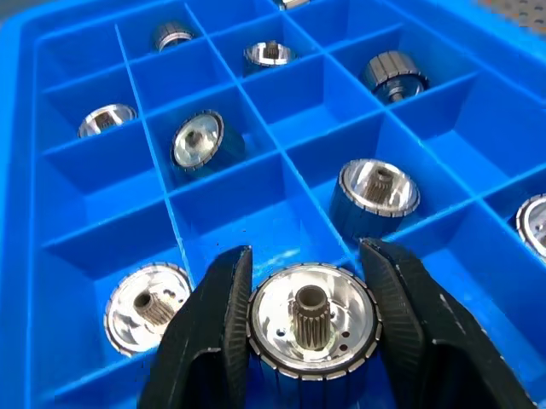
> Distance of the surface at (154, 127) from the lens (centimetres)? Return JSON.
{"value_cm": 16.7}
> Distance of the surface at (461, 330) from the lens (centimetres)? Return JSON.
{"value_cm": 6.4}
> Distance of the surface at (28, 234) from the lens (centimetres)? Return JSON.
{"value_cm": 11.8}
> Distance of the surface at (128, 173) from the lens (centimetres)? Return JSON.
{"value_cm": 17.9}
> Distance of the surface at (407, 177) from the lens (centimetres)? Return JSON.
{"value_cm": 14.0}
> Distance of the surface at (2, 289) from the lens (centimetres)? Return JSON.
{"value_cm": 9.5}
